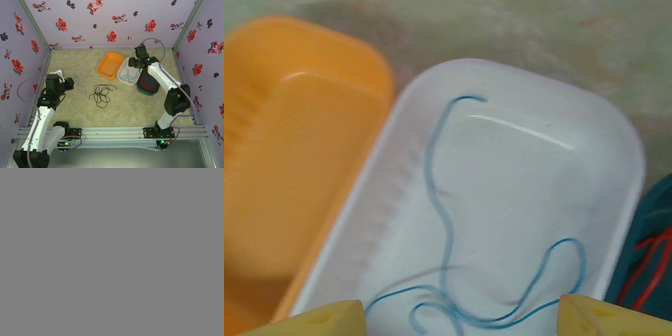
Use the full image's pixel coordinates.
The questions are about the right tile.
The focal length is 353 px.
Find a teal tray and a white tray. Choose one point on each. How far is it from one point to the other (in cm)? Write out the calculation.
Teal tray: pixel (668, 190), depth ≈ 20.2 cm
White tray: pixel (524, 78), depth ≈ 23.5 cm
Difference across the image ≈ 10.7 cm
Depth difference = 23.5 − 20.2 = 3.3 cm
Straight-line distance = √(difference across the image² + depth difference²) = √(10.7² + 3.3²) = 11.2 cm
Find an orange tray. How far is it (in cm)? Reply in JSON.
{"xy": [273, 160], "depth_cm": 31.6}
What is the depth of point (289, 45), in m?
0.296
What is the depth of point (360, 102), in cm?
31.4
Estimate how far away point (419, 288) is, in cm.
26.8
